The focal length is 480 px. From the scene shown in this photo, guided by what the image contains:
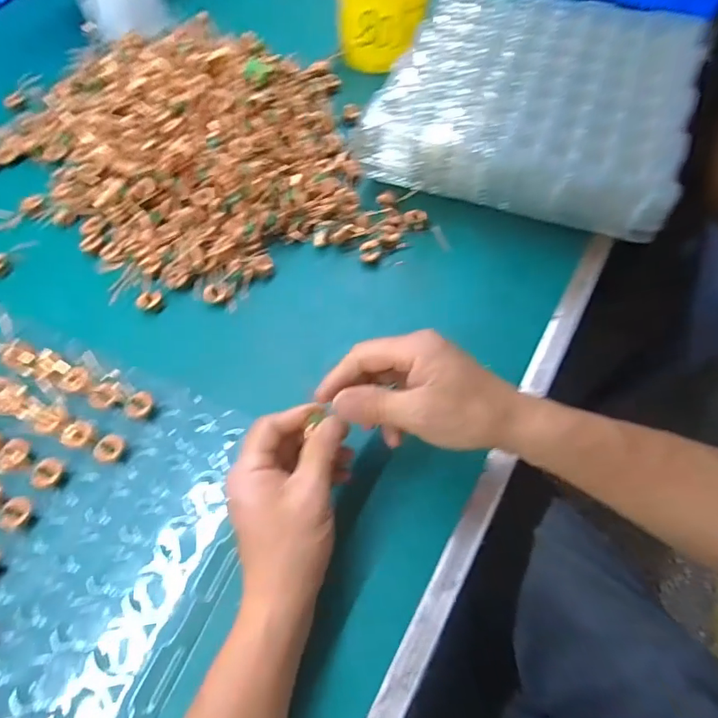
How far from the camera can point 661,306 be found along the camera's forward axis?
0.92 m

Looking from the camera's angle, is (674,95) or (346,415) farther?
(674,95)

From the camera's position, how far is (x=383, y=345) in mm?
314

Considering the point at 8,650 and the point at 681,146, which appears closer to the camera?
the point at 8,650

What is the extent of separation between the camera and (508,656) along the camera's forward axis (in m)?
0.42

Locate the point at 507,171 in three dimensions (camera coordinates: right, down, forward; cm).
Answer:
(13.6, -17.2, 44.7)

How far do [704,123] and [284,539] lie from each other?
102.8cm

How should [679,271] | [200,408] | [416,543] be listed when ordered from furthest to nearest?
[679,271]
[200,408]
[416,543]

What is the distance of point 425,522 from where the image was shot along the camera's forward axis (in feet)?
1.19

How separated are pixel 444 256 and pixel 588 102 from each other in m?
0.21

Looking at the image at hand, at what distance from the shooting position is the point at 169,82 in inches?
21.04

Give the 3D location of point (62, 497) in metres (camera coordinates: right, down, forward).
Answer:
(-0.229, 0.107, 0.356)

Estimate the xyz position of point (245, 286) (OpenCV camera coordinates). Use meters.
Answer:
(-0.112, -0.070, 0.461)

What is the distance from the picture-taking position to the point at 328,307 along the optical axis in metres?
0.46

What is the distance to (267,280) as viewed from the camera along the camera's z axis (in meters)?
0.47

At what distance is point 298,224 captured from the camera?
484mm

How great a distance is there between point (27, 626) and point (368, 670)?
0.24 metres

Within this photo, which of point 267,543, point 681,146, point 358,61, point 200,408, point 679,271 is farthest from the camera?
point 679,271

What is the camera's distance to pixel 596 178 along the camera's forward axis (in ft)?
1.38

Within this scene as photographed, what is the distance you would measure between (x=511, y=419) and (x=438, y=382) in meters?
0.05

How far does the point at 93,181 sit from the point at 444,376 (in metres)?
0.43

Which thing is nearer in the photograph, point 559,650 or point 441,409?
point 441,409

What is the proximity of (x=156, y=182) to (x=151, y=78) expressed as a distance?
143 millimetres
